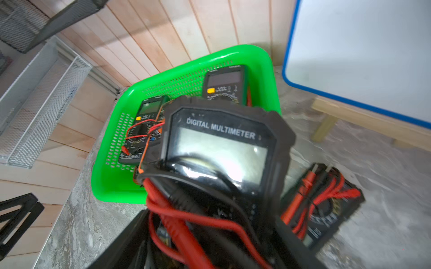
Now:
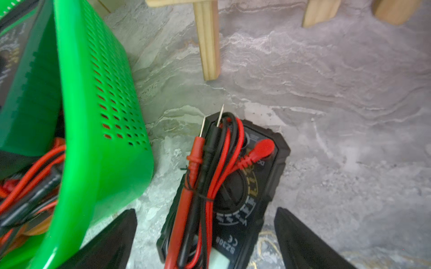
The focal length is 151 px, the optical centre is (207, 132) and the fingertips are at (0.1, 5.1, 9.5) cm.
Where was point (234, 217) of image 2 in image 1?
[321, 220]
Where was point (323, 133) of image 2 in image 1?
[387, 201]
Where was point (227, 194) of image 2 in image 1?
[320, 207]
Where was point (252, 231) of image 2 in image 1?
[331, 231]
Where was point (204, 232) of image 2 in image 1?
[308, 218]
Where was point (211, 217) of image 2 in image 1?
[311, 213]
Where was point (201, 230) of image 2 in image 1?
[303, 216]
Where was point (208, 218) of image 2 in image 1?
[310, 213]
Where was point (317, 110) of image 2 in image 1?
[387, 187]
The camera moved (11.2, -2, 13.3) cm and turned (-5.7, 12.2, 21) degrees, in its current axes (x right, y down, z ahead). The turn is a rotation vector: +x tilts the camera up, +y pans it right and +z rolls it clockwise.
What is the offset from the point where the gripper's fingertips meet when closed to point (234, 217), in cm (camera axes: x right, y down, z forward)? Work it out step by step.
In image 1: (321, 220)
Lens distortion: small, but non-square pixels can throw off triangulation
Depth by eye: about 10.2 cm
Right of the camera: about 1.8 cm
Down from the camera: about 5.3 cm
From the fingertips = (right, down, depth) - fingertips = (1.8, 5.3, 10.2) - (0.1, 5.1, 9.5) = (1.7, 0.2, 0.7) cm
Between the fingers? maybe
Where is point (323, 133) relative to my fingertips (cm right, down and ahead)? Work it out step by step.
In image 1: (387, 201)
Lens distortion: small
With the camera's turn undone = (387, 201) rotated by (5.7, -12.2, -21) degrees = (329, 124)
Parallax in y = 124 - 133 = -9 px, too small to triangulate
Depth by eye: about 11.8 cm
Right of the camera = (x - centre x) * depth / focal length = (323 - 207) * 11.8 / 151 = 9.1 cm
Down from the camera = (y - centre y) * depth / focal length = (133 - 132) * 11.8 / 151 = 0.1 cm
From the fingertips = (right, down, depth) - fingertips = (9.1, 0.1, 11.8) - (0.1, 5.1, 9.5) = (9.0, -5.0, 2.3) cm
Between the fingers? no
